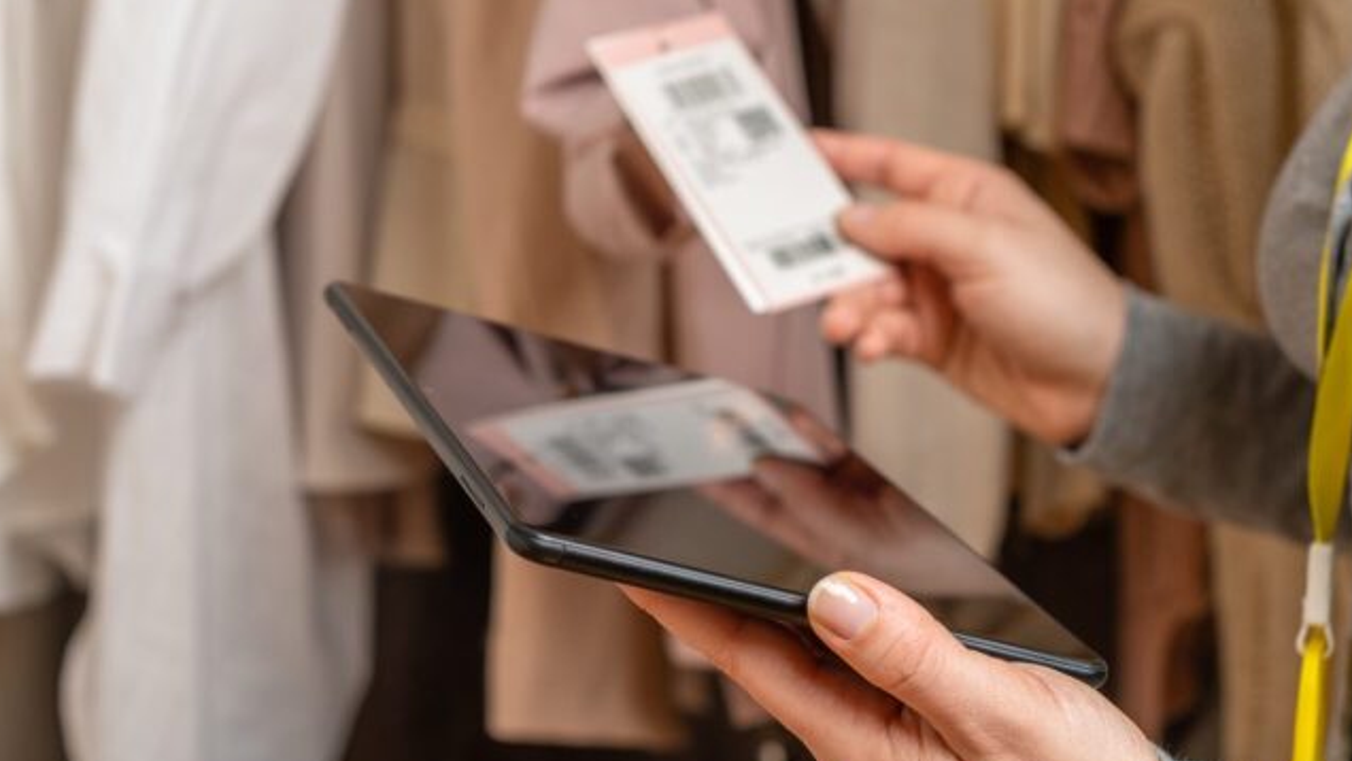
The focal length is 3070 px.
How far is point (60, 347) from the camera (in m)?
1.09
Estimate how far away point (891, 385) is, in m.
1.08
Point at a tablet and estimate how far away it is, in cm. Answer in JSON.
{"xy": [674, 479], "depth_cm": 79.1}
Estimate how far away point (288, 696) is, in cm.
118.3
